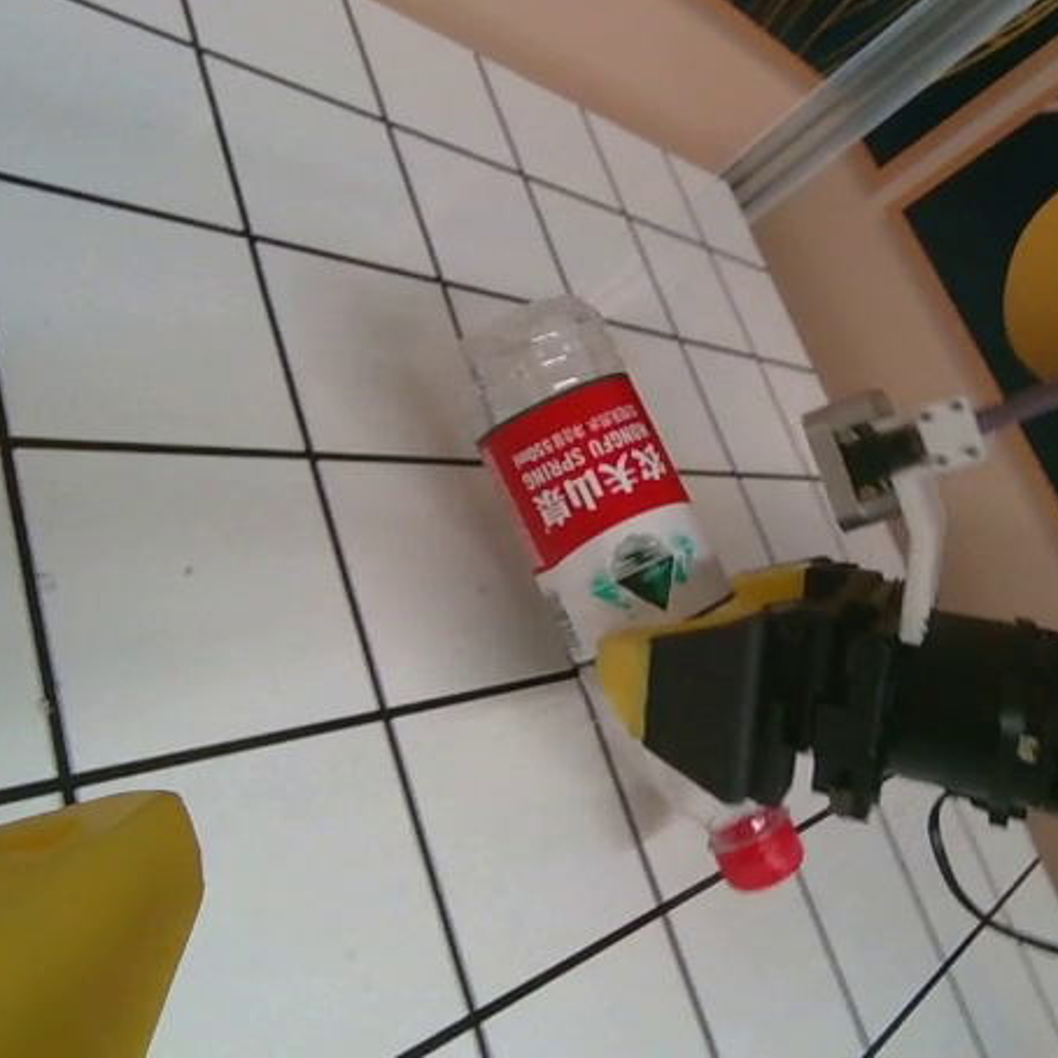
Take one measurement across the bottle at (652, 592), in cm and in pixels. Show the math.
True size ≈ 6.2 cm
Endpoints: (562, 632), (722, 562)
Size in pixels = sqrt((722 - 562)^2 + (632 - 562)^2) = 175 px
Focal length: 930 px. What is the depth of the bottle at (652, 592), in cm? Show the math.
Depth = focal length * true size / size in pixels = 930 * 6.2 / 175 = 32.9 cm
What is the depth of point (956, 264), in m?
0.751
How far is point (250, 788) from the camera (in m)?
0.270
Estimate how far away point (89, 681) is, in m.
0.251
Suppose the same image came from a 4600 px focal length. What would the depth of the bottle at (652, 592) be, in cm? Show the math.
Depth = focal length * true size / size in pixels = 4600 * 6.2 / 175 = 163.0 cm
